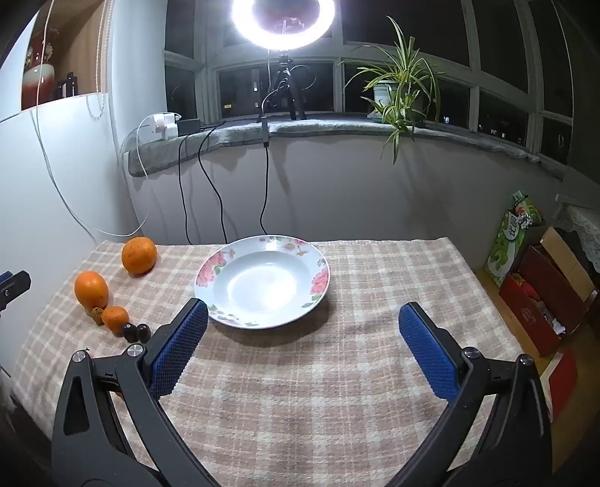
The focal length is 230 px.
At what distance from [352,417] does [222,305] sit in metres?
0.194

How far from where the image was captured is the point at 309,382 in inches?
7.47

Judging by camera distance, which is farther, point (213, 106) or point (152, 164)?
point (213, 106)

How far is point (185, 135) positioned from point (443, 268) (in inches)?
24.25

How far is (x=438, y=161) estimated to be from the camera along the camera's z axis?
480 mm

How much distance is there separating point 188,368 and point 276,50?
0.679 metres

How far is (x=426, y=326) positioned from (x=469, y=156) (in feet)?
1.960

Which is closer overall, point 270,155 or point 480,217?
point 270,155

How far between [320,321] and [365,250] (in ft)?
0.540

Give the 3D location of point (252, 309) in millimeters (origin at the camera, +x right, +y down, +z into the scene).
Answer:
(-61, 90, 272)

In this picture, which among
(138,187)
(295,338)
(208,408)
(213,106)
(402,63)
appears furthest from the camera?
(213,106)

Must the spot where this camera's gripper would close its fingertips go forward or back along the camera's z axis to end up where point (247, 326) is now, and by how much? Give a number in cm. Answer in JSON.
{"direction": "forward", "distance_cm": 8.7}

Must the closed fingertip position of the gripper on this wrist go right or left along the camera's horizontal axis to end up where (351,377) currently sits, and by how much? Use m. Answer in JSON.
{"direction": "right", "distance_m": 0.047}

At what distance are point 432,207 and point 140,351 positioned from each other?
645 millimetres

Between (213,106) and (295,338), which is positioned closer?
(295,338)

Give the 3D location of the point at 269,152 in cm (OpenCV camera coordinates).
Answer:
(-7.3, -18.9, 49.2)

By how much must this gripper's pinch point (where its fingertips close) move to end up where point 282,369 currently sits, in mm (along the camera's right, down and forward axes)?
(-21, 97, 75)

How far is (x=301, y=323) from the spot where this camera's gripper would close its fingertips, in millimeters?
141

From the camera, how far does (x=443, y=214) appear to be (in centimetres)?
55.3

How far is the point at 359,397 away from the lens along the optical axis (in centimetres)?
17.0

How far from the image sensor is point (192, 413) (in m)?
0.152

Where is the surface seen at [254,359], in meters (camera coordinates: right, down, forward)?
(-0.050, 0.130, 0.215)

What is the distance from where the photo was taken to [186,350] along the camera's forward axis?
81 mm

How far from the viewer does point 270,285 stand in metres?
0.307

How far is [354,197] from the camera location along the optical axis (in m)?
0.544

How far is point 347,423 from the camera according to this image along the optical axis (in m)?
0.149

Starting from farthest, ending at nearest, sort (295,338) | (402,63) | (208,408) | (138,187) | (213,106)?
(213,106), (138,187), (402,63), (295,338), (208,408)
